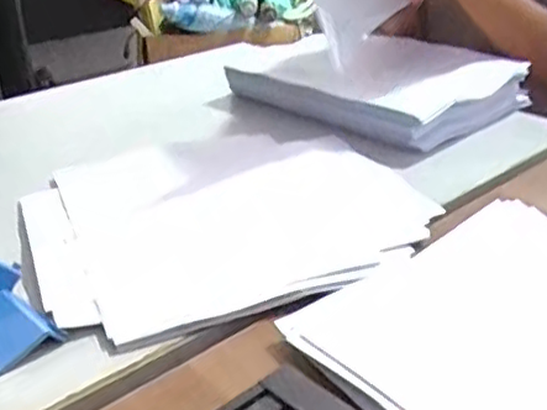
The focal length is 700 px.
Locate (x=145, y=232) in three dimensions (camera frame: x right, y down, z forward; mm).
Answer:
(-120, 26, 656)

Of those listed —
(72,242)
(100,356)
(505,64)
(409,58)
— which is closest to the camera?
(100,356)

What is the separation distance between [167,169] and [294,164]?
127 mm

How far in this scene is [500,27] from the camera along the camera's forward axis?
0.952 m

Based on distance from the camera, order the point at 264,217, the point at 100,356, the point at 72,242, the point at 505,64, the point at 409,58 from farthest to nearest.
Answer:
the point at 409,58 > the point at 505,64 > the point at 264,217 > the point at 72,242 > the point at 100,356

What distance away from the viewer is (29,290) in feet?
1.722

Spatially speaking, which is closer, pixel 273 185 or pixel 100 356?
pixel 100 356

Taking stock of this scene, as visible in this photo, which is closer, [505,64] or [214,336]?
[214,336]

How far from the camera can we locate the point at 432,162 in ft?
2.483

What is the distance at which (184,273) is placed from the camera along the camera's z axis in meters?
0.673

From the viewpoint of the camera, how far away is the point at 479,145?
82.3 cm

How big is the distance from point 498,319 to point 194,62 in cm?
67.8

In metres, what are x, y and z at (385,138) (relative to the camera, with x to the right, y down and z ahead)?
(0.123, -0.072, 0.772)

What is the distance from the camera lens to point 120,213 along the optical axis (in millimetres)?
655

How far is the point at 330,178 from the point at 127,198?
0.653 ft

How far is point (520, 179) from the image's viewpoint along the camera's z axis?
0.700 m

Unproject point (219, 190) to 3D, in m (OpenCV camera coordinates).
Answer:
(-0.053, -0.014, 0.682)

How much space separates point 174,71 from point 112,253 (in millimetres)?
488

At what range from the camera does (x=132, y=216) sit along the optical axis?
65.5cm

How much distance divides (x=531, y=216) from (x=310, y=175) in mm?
231

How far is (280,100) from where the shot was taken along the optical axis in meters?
0.856

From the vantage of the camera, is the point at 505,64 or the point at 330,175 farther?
the point at 505,64

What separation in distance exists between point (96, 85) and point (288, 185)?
1.611 ft
